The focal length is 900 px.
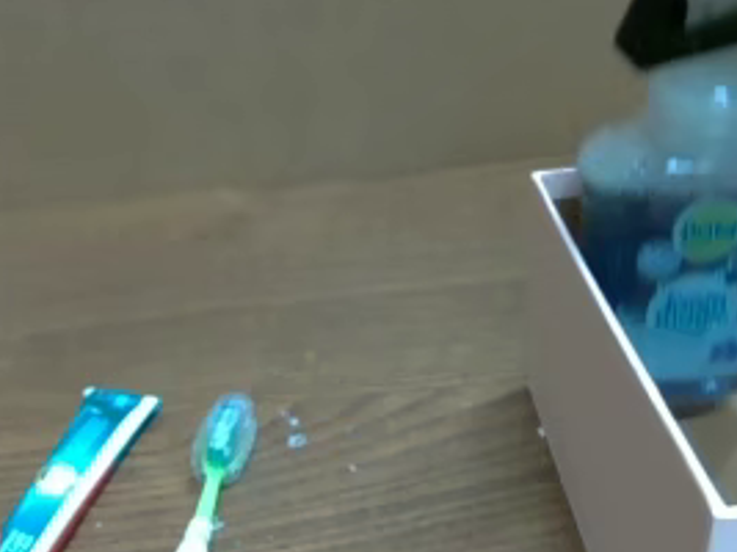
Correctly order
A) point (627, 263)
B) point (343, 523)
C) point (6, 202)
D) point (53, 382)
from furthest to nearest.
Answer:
point (6, 202) → point (53, 382) → point (343, 523) → point (627, 263)

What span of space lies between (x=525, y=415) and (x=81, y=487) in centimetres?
18.2

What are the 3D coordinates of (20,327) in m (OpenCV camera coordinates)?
(-0.186, 0.028, 0.482)

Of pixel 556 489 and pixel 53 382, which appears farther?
pixel 53 382

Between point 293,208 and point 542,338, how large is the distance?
0.268m

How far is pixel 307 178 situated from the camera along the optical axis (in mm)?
622

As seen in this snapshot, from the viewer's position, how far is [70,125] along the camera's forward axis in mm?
596

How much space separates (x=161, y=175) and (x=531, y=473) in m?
0.367

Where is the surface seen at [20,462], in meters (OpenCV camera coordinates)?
(-0.148, 0.079, 0.381)

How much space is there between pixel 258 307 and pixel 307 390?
8.3cm

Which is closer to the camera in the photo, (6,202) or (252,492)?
(252,492)

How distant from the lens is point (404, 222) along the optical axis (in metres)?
0.550

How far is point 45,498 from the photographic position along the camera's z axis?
1.092ft

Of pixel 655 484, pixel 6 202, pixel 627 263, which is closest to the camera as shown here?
pixel 655 484

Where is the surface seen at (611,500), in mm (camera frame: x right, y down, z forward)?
(75, 70, 274)

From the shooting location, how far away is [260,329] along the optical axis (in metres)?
0.459

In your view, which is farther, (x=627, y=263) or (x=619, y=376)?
(x=627, y=263)

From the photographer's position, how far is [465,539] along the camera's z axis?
0.321m

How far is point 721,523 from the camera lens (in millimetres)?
190

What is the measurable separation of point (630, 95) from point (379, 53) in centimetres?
17.2

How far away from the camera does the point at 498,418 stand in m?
0.379

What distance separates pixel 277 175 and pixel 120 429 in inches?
10.86

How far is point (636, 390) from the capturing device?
23.7 centimetres
